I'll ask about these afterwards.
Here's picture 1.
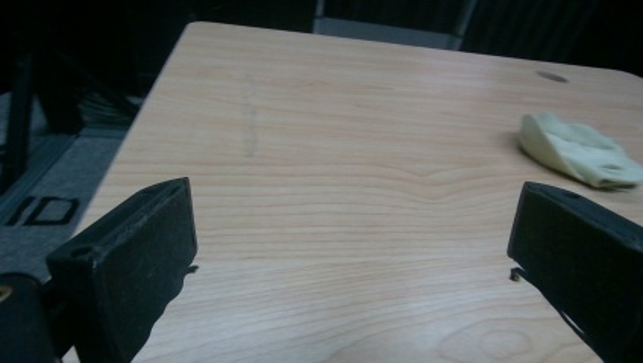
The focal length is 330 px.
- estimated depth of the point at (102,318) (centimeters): 5
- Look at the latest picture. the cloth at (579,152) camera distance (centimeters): 28
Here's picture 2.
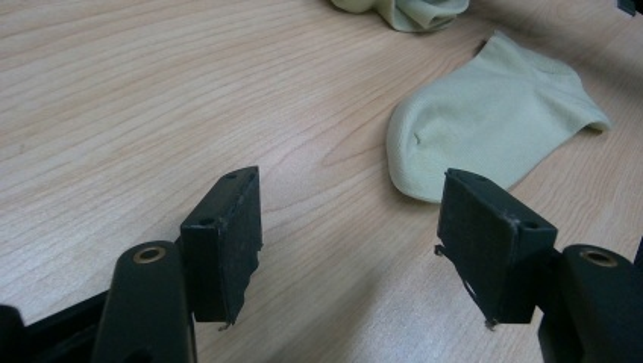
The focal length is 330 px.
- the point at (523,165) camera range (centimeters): 17
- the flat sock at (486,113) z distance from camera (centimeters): 18
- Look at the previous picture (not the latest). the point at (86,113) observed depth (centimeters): 123
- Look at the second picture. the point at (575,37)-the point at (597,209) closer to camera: point at (597,209)
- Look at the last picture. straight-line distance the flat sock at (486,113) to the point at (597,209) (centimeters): 7
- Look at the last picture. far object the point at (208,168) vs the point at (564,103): point at (564,103)
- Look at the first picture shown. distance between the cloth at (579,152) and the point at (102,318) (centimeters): 35
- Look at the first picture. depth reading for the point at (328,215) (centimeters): 19
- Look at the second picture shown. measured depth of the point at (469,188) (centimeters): 8
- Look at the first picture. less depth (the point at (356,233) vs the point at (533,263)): point at (533,263)
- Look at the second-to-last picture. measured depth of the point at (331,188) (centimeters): 21
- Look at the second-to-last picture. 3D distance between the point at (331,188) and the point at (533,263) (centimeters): 14
